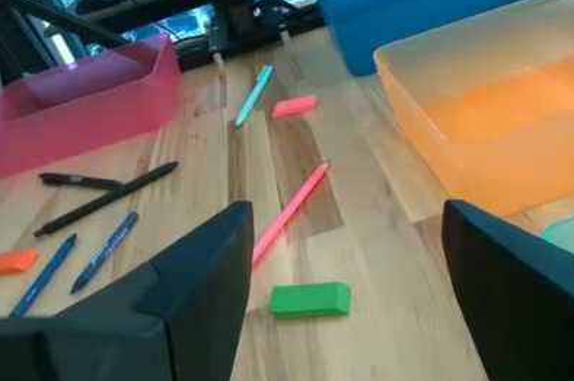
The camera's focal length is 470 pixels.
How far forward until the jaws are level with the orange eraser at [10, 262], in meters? 0.245 m
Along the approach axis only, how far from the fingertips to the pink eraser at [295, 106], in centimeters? 40.2 cm
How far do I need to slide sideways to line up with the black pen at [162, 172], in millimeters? left by 160 mm
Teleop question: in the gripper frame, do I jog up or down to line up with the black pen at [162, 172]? down
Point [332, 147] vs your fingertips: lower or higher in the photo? higher
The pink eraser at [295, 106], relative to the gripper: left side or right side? left
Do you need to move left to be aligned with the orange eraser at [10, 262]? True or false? true
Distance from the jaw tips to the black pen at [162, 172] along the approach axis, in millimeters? 336 mm
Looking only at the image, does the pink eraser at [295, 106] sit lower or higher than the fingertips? higher
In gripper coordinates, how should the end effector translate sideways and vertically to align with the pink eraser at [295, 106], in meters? left by 0.028 m and down by 0.094 m
